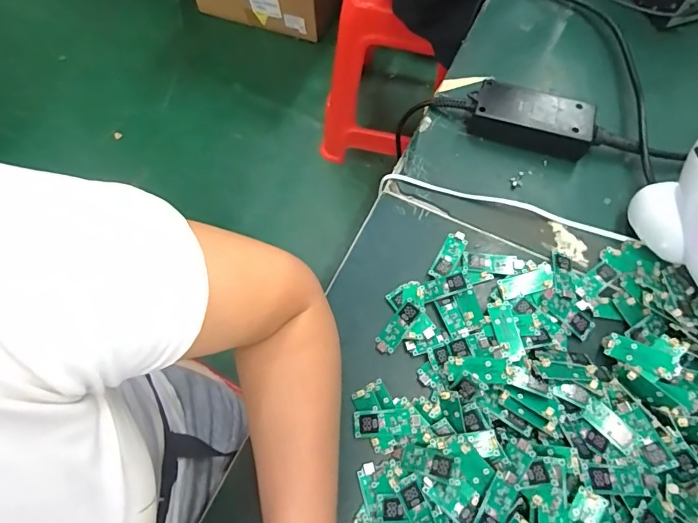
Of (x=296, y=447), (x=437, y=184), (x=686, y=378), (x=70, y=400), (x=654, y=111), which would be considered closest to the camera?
(x=70, y=400)

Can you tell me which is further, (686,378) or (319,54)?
(319,54)

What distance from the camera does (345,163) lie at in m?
1.311

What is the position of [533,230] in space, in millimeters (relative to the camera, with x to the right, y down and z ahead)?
(174, -29, 424)

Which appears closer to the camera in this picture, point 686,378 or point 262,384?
point 262,384

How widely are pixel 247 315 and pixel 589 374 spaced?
272mm

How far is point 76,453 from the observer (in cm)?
19.1

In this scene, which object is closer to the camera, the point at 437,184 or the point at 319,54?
the point at 437,184

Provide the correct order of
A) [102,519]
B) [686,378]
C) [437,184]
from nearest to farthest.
[102,519] → [686,378] → [437,184]

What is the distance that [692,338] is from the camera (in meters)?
0.371

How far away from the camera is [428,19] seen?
2.693 feet

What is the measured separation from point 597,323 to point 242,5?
150.3 centimetres

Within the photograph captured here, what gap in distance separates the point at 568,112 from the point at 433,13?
484 mm

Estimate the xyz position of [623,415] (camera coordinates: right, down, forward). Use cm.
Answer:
(21.1, 11.8, 34.3)

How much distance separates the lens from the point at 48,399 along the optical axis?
169mm

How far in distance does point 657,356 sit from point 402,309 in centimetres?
20.2

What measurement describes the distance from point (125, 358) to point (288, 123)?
128.7cm

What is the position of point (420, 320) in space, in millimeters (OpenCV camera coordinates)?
(61, 50, 380)

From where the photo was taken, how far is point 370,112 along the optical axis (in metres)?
1.373

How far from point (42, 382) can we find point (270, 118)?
134.1 centimetres

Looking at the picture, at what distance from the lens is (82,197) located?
0.205 meters

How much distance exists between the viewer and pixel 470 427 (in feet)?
1.094

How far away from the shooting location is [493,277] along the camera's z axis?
40.2cm
